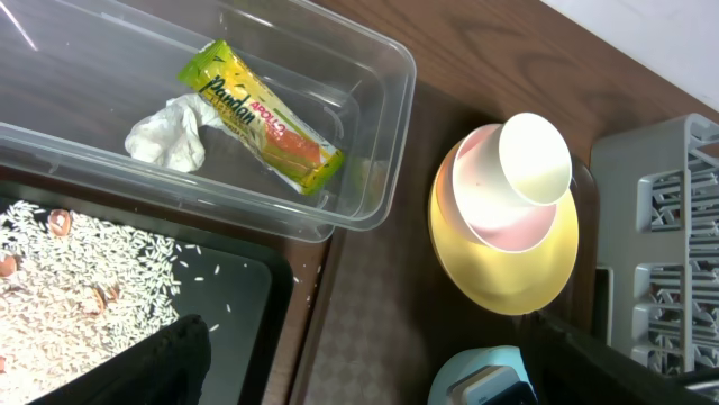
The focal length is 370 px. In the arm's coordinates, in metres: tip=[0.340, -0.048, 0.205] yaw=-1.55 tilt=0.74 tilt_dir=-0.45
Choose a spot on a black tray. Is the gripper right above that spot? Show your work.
Black tray: pixel (242, 294)
Going straight down, the gripper lands at: (258, 292)
Gap right in the image ≈ -0.012 m
Gap up in the image ≈ -0.002 m
Image right, in the arm's axes = (cos(yaw), sin(yaw)) = (cos(-1.55), sin(-1.55)) = (0.021, -1.000)
Image up, in the arm's axes = (-sin(yaw), cos(yaw)) = (1.000, 0.021)
Move = gap right × image right + gap up × image up = -0.012 × (0.021, -1.000) + (-0.002) × (1.000, 0.021) = (-0.002, 0.012) m
Target = tip + move = (0.340, -0.048) + (-0.002, 0.012) = (0.338, -0.036) m
Length of the move = √((-0.002)² + 0.012²) = 0.012 m
Lined up (within 0.02 m)? 0.012 < 0.02, so yes
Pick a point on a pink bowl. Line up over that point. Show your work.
Pink bowl: pixel (478, 203)
Going straight down, the gripper lands at: (258, 292)
Gap right in the image ≈ 0.185 m
Gap up in the image ≈ 0.079 m
Image right, in the arm's axes = (cos(yaw), sin(yaw)) = (cos(-1.55), sin(-1.55)) = (0.021, -1.000)
Image up, in the arm's axes = (-sin(yaw), cos(yaw)) = (1.000, 0.021)
Move = gap right × image right + gap up × image up = 0.185 × (0.021, -1.000) + 0.079 × (1.000, 0.021) = (0.083, -0.183) m
Target = tip + move = (0.340, -0.048) + (0.083, -0.183) = (0.423, -0.231) m
Length of the move = √(0.083² + (-0.183)²) = 0.201 m
Lined up to begin with (within 0.02 m)? 0.201 ≥ 0.02, so no
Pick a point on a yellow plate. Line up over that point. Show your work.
Yellow plate: pixel (506, 282)
Going straight down, the gripper lands at: (258, 292)
Gap right in the image ≈ 0.242 m
Gap up in the image ≈ 0.007 m
Image right, in the arm's axes = (cos(yaw), sin(yaw)) = (cos(-1.55), sin(-1.55)) = (0.021, -1.000)
Image up, in the arm's axes = (-sin(yaw), cos(yaw)) = (1.000, 0.021)
Move = gap right × image right + gap up × image up = 0.242 × (0.021, -1.000) + 0.007 × (1.000, 0.021) = (0.012, -0.242) m
Target = tip + move = (0.340, -0.048) + (0.012, -0.242) = (0.352, -0.290) m
Length of the move = √(0.012² + (-0.242)²) = 0.242 m
Lined up to begin with (within 0.02 m)? 0.242 ≥ 0.02, so no
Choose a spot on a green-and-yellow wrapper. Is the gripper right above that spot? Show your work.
Green-and-yellow wrapper: pixel (261, 116)
Going straight down, the gripper lands at: (258, 292)
Gap right in the image ≈ -0.009 m
Gap up in the image ≈ 0.137 m
Image right, in the arm's axes = (cos(yaw), sin(yaw)) = (cos(-1.55), sin(-1.55)) = (0.021, -1.000)
Image up, in the arm's axes = (-sin(yaw), cos(yaw)) = (1.000, 0.021)
Move = gap right × image right + gap up × image up = -0.009 × (0.021, -1.000) + 0.137 × (1.000, 0.021) = (0.137, 0.012) m
Target = tip + move = (0.340, -0.048) + (0.137, 0.012) = (0.477, -0.036) m
Length of the move = √(0.137² + 0.012²) = 0.138 m
Lined up (within 0.02 m)? 0.138 ≥ 0.02, so no
